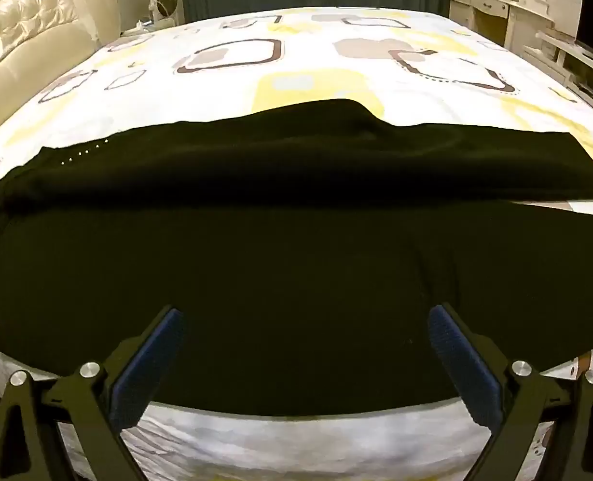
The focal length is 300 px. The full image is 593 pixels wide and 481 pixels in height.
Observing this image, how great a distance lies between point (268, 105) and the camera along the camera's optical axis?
14.74 inches

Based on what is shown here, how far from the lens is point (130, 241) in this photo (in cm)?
22.2

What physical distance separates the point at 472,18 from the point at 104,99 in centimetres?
275.3

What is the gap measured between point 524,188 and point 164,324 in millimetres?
314

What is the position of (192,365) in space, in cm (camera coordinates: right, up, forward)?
(-6.2, -7.5, 15.9)

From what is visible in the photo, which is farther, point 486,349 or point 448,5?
point 448,5

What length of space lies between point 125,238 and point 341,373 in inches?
7.85

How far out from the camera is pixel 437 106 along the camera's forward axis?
0.352 metres

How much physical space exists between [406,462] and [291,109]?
1.046ft

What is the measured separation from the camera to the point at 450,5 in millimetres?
1929

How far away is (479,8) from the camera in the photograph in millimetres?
1500

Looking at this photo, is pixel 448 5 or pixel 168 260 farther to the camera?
pixel 448 5

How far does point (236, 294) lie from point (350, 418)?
0.104 m

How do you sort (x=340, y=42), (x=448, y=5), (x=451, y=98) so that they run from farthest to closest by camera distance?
1. (x=448, y=5)
2. (x=340, y=42)
3. (x=451, y=98)

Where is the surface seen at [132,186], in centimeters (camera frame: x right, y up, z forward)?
(-15.5, 4.9, 24.7)

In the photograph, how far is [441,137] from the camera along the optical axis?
0.273m

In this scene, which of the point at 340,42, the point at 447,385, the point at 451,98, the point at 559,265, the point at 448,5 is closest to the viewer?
the point at 447,385

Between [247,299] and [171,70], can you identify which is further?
[171,70]

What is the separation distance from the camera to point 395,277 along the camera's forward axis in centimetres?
18.8

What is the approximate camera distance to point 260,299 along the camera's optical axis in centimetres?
18.5

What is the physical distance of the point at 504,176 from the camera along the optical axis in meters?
0.226

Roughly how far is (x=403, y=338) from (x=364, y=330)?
0.95 inches

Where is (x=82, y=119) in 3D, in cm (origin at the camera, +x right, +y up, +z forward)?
(-44.4, 24.0, 45.6)
